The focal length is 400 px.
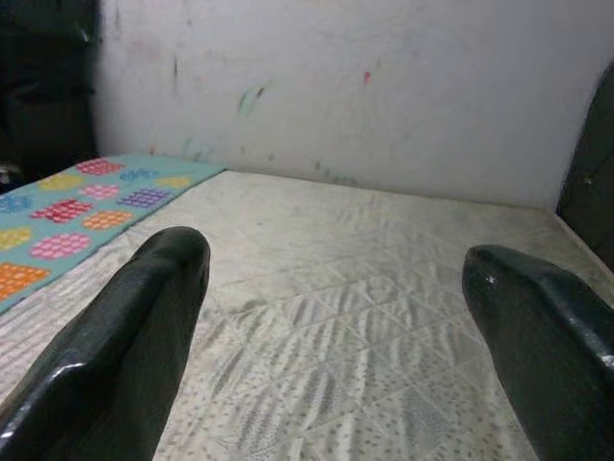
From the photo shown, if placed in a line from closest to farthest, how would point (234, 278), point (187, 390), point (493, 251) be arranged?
point (493, 251), point (187, 390), point (234, 278)

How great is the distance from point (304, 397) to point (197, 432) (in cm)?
15.3

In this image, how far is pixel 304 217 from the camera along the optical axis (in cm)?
118.1

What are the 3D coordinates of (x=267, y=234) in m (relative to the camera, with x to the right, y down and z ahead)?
(-0.104, 0.010, 1.065)

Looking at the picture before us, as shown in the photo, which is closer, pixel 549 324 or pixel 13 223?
pixel 549 324

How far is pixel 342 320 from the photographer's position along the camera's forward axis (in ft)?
2.465

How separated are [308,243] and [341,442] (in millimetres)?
566

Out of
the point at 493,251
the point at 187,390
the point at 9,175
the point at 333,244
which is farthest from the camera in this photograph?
the point at 9,175

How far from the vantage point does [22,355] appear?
636mm

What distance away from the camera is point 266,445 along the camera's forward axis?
51.0 centimetres

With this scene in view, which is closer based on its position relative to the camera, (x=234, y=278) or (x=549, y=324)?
(x=549, y=324)

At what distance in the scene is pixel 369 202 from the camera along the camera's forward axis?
132.2cm

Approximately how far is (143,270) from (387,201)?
129.5 centimetres

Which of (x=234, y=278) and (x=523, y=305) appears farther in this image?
(x=234, y=278)

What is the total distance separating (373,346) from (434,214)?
2.223ft

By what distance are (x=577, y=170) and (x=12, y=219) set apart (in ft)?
5.306

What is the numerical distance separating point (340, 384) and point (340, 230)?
55.5cm

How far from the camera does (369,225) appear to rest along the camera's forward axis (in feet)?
3.794

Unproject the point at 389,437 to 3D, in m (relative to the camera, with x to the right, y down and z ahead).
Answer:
(0.111, 0.278, 0.532)

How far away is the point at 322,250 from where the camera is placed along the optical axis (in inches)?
39.38

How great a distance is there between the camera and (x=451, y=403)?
59.3cm

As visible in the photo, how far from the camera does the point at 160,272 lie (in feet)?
0.246

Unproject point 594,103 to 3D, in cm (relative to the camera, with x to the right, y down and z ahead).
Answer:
(84.7, -37.3, 115.8)
